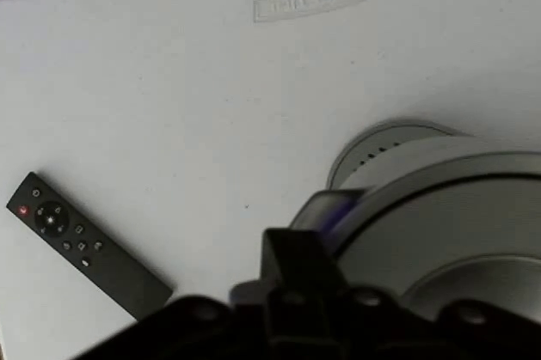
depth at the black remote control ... 50.5 cm
